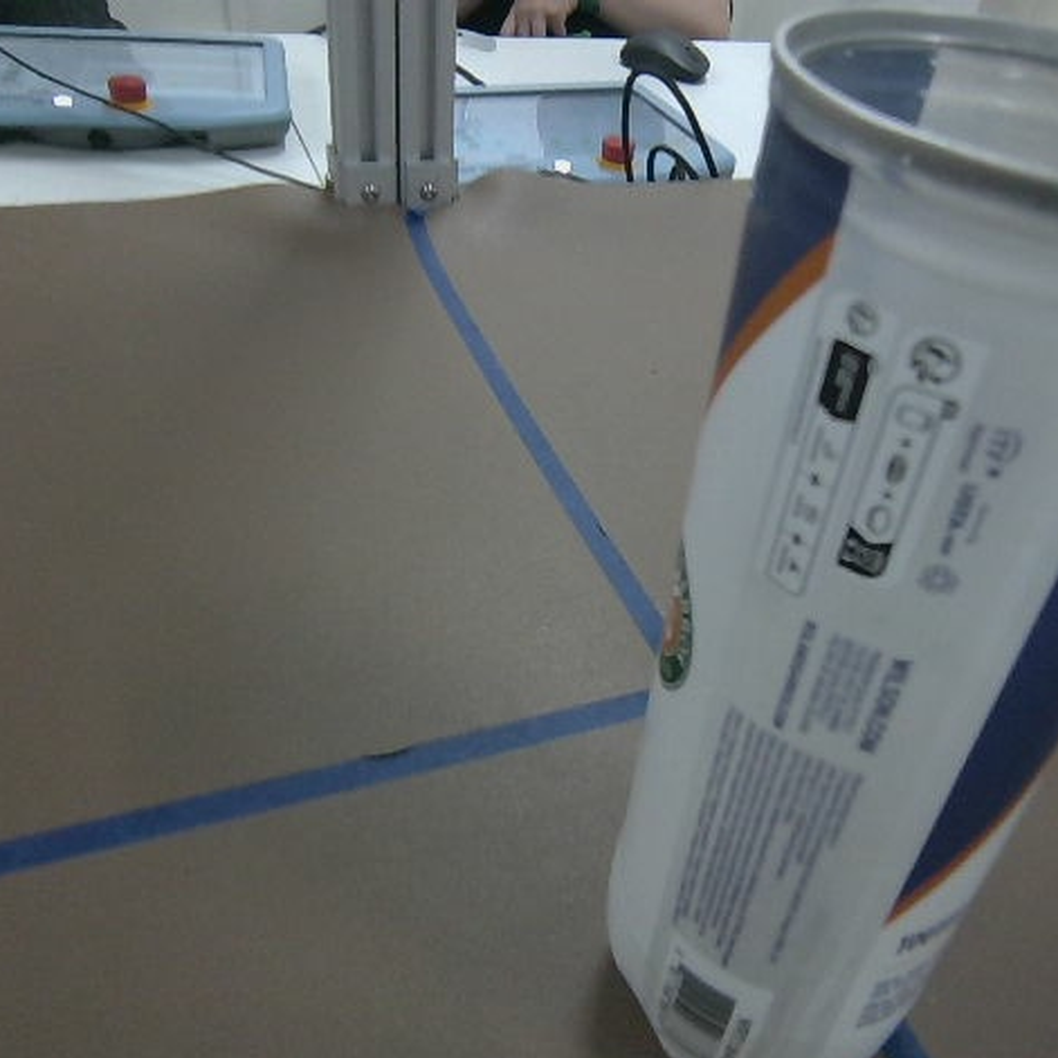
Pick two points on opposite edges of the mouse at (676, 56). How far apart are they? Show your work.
Actual span ≈ 9.9 cm
Endpoints: (624, 44), (707, 63)
Span in pixels = √((707 - 624)² + (63 - 44)²) = 85 px
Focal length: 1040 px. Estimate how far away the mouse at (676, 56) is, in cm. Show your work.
Depth = focal length × actual span / span in pixels = 1040 × 9.9 / 85 = 121.1 cm
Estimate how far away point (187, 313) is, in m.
0.48
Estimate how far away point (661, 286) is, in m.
0.56
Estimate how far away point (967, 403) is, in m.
0.12
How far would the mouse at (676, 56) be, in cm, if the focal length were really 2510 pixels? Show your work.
Depth = focal length × actual span / span in pixels = 2510 × 9.9 / 85 = 292.3 cm
